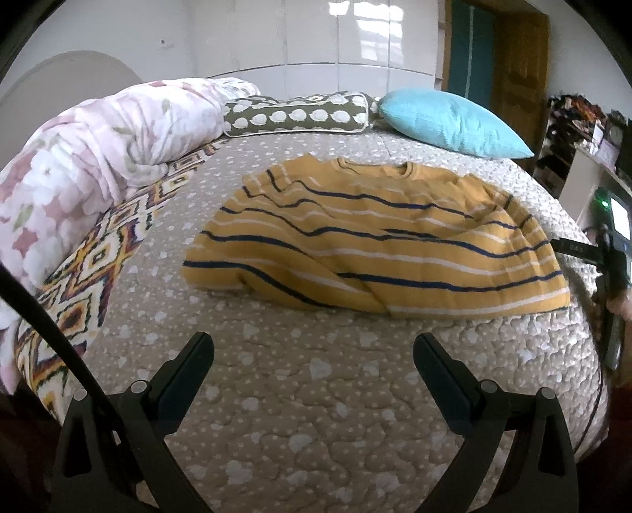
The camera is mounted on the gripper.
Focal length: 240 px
I'm trying to figure out if the yellow striped sweater at (378, 251) or the point at (313, 403) is closer to the camera. Which? Reply in plain English. -> The point at (313, 403) sits closer.
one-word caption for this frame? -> Laundry
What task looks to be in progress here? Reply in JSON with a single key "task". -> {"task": "handling a garment laid out on a bed, possibly to fold it"}
Please verify whether the lens is less than 90cm from the point at (414, 85). Write 1 for yes and 0 for no. -> 0
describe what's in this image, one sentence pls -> A mustard yellow top with navy and white stripes lies on a patterned grey bedspread, with pillows and a floral duvet behind it and black gripper jaws in the foreground.
What is the distance between the camera and the spotted bolster at (296, 116)? Reply in plain English. -> Approximately 52.7cm.
Please compute the straight-line distance between the yellow striped sweater at (378, 251) and the turquoise pillow at (450, 122). Reply in plain English. -> approx 49.2cm
